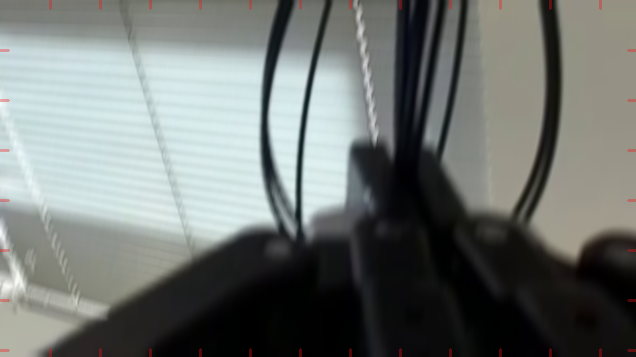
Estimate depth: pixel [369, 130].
42.4 inches.
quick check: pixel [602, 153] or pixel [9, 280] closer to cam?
Pixel [602, 153].
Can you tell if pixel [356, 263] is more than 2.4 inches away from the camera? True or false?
True.
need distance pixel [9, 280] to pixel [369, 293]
69.2 inches.
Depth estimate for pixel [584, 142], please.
36.1 inches.
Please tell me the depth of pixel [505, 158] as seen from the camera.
38.5 inches.
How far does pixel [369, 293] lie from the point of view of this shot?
4.1 inches.
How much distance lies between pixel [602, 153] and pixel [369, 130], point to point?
11.8 inches.
